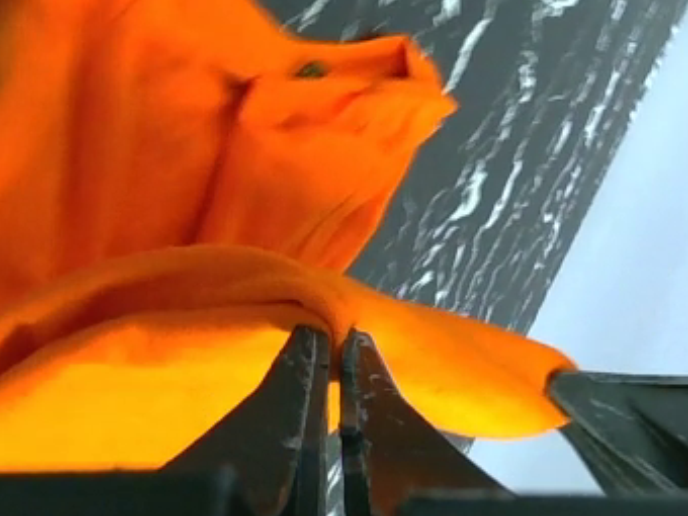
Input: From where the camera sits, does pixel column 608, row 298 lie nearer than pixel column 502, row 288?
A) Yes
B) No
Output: B
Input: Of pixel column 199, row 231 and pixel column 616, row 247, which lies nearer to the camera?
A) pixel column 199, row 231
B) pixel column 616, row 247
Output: A
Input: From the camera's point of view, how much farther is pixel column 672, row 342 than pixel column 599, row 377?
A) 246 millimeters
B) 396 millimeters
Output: B
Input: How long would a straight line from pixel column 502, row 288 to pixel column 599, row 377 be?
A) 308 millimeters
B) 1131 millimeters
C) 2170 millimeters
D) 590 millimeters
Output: A
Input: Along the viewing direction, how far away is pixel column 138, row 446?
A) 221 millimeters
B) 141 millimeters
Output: A
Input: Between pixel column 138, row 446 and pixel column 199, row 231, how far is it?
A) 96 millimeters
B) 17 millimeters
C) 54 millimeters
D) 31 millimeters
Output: A
